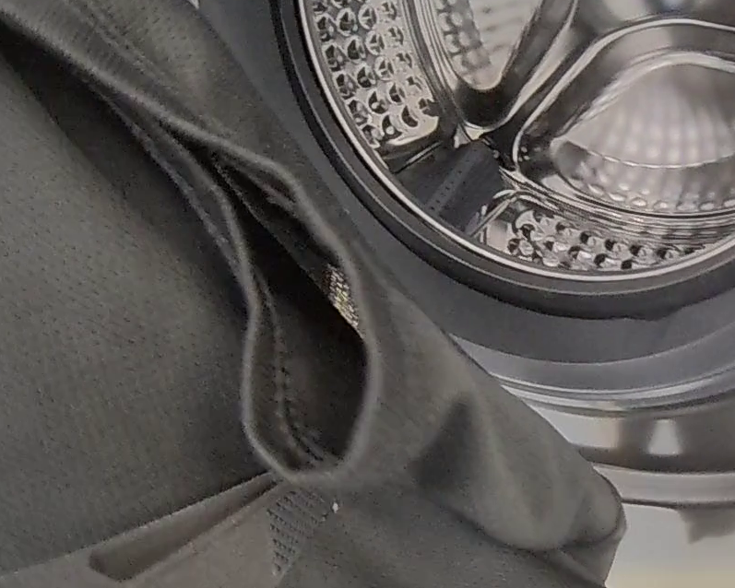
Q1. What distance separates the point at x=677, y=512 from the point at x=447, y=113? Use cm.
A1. 44.0 centimeters

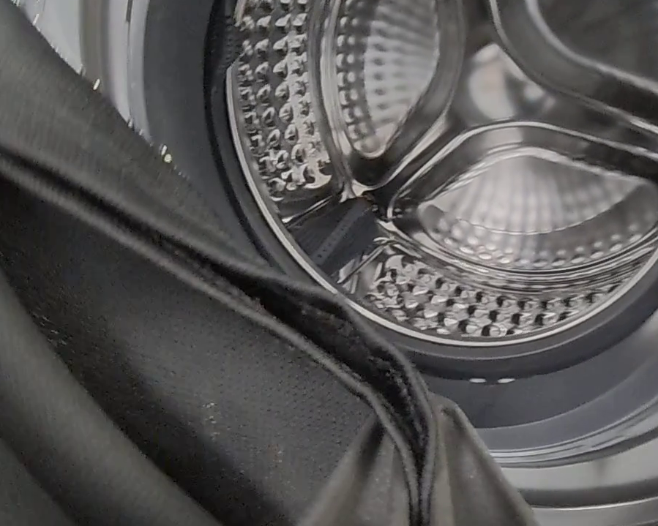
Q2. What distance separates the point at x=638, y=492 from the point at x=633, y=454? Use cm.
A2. 3.6 centimeters

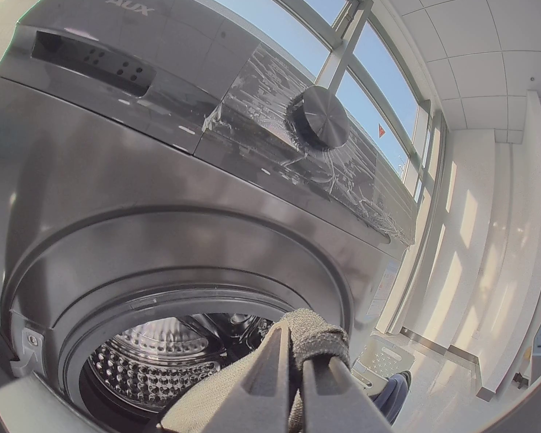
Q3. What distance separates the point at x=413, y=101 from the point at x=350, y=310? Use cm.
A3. 262.9 centimeters

